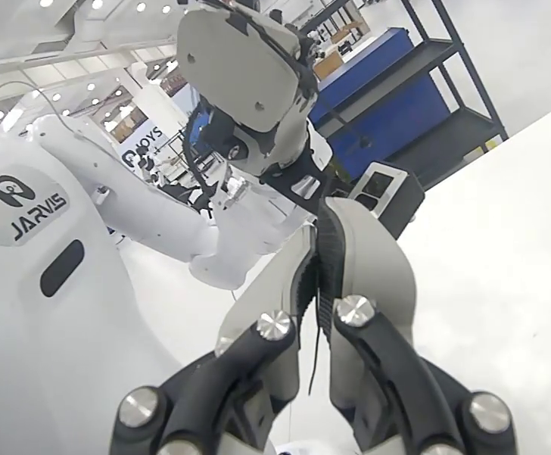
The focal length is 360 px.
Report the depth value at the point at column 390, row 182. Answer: 22.0 cm.
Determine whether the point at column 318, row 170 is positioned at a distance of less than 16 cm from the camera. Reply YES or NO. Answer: NO.
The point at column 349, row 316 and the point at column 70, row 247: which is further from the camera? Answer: The point at column 70, row 247.
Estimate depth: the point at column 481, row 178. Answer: 68.7 cm.
